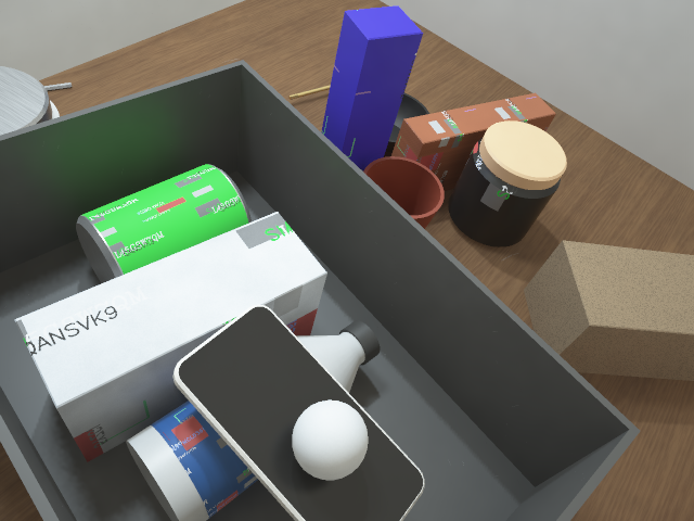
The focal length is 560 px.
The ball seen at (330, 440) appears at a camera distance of 27 cm.
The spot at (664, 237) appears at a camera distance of 60 cm.
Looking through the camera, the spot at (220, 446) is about 32 cm away.
